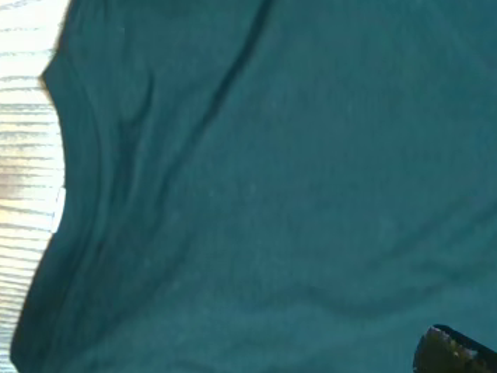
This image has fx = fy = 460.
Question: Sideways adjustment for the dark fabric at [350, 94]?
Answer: Something like 10.2 cm to the right.

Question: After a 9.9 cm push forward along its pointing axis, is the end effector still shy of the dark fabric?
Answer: Yes.

